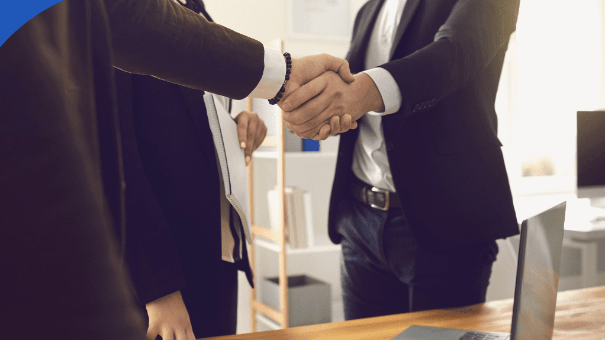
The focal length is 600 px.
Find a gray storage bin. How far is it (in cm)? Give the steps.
Location: (301, 299)
Edge pixels: (261, 286), (331, 308)
Size in the image = √((331 - 261)² + (308 - 286)²) = 73 px
Actual size ≈ 31.1 cm
Depth = focal length × actual size / size in the image = 600 × 31.1 / 73 = 255.6 cm
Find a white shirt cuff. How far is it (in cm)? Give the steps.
Location: (270, 74)
Edge pixels: (263, 98), (279, 50)
Size in the image = √((279 - 263)² + (98 - 50)²) = 51 px
Actual size ≈ 9.1 cm
Depth = focal length × actual size / size in the image = 600 × 9.1 / 51 = 107.1 cm
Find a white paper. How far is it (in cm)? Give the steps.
Location: (229, 157)
Edge pixels: (213, 95), (251, 243)
Size in the image = √((251 - 213)² + (243 - 95)²) = 153 px
Actual size ≈ 31.1 cm
Depth = focal length × actual size / size in the image = 600 × 31.1 / 153 = 122.0 cm
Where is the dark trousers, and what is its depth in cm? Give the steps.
Location: (404, 267)
Edge pixels: (343, 251), (486, 286)
Size in the image = √((486 - 343)² + (286 - 251)²) = 147 px
Actual size ≈ 35.1 cm
Depth = focal length × actual size / size in the image = 600 × 35.1 / 147 = 143.3 cm
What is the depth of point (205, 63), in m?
0.976
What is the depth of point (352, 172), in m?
1.503
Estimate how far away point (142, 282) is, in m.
1.023
